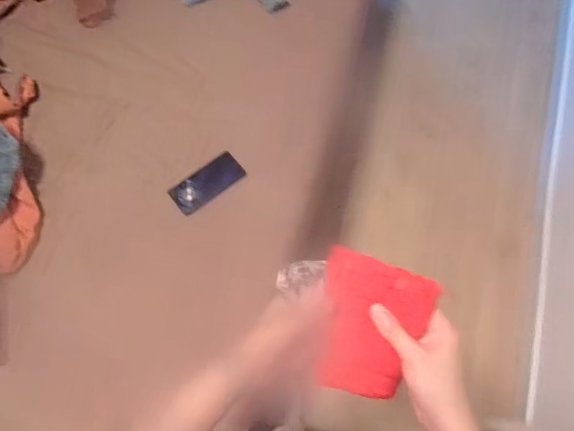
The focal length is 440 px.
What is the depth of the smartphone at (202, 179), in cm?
96.7
